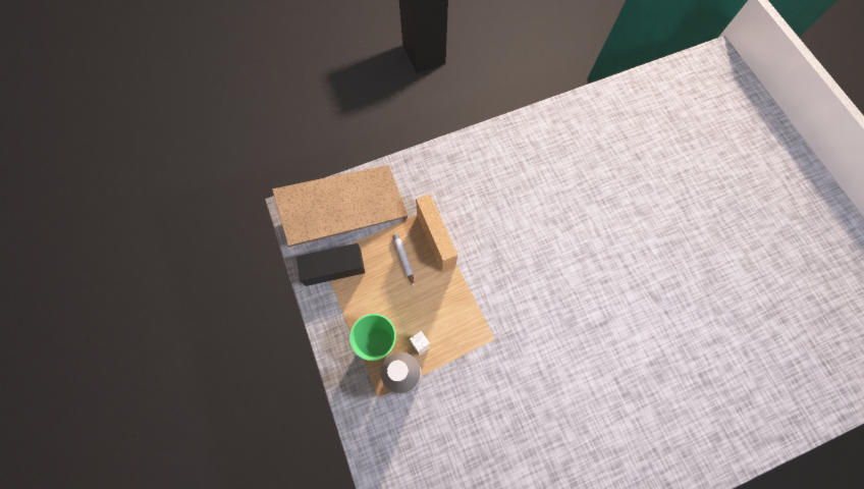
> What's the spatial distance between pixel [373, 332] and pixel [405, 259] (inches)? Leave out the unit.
6.3
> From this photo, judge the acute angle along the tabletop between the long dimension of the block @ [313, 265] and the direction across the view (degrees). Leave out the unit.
13
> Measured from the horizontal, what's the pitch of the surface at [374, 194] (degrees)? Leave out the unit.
12
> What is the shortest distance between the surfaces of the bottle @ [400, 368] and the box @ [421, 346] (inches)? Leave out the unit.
0.5
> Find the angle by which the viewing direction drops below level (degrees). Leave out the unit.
72
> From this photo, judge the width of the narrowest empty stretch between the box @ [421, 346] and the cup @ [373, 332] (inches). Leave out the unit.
1.0
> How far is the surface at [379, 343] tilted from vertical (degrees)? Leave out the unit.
90
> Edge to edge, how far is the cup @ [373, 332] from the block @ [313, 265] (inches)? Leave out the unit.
4.3
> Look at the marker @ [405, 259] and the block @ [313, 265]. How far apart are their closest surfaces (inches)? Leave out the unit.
2.8
